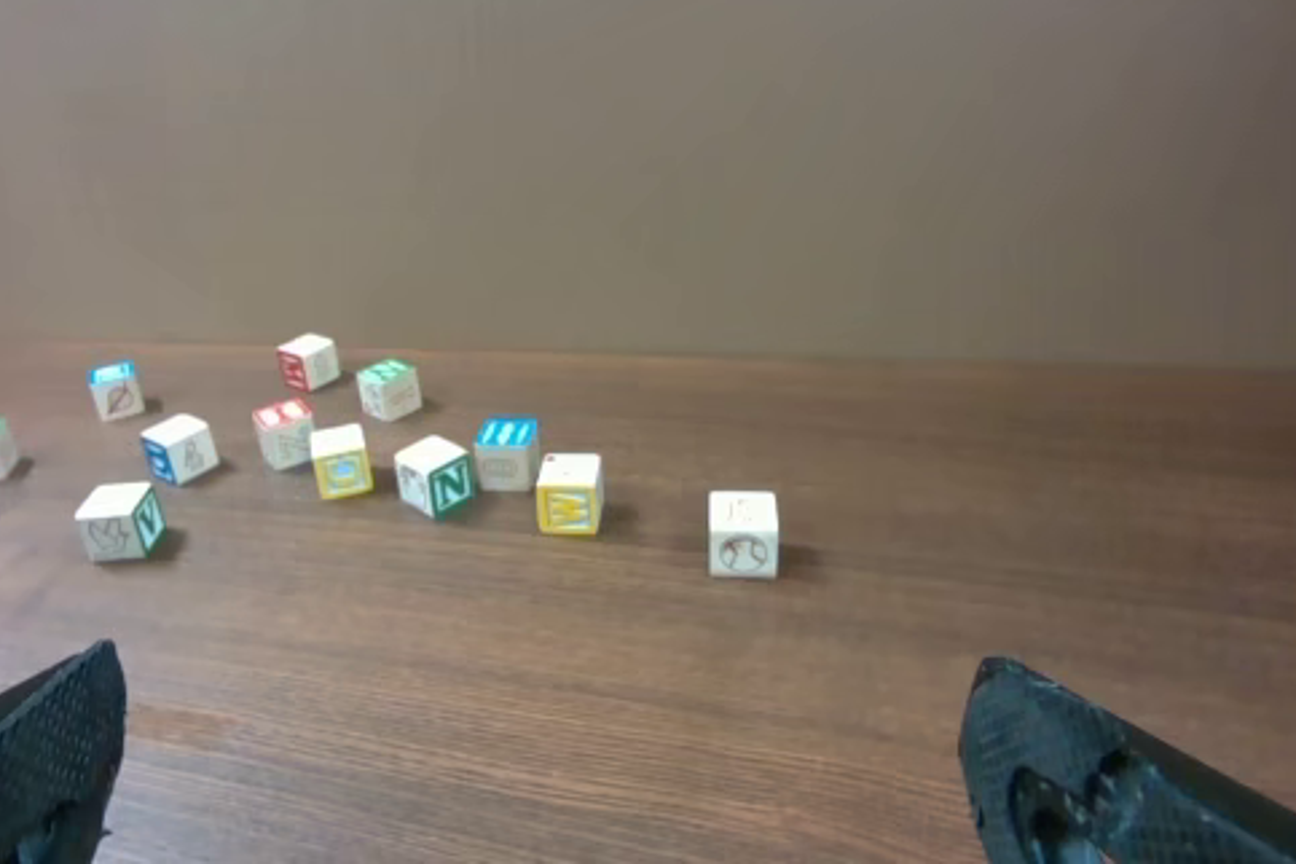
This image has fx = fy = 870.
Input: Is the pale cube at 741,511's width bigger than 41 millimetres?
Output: No.
